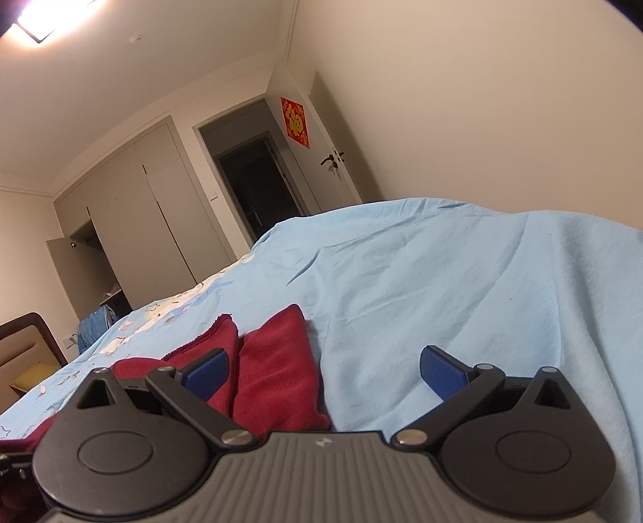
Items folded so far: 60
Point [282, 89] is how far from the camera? ~2222 millimetres
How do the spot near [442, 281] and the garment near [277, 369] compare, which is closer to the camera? the garment
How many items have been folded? 60 items
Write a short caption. A black gripper hovers over a bed in a room with a wardrobe and an open door.
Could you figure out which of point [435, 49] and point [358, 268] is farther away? point [435, 49]
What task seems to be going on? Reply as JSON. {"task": "handling a red cloth item on a bed"}
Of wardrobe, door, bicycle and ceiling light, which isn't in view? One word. Bicycle
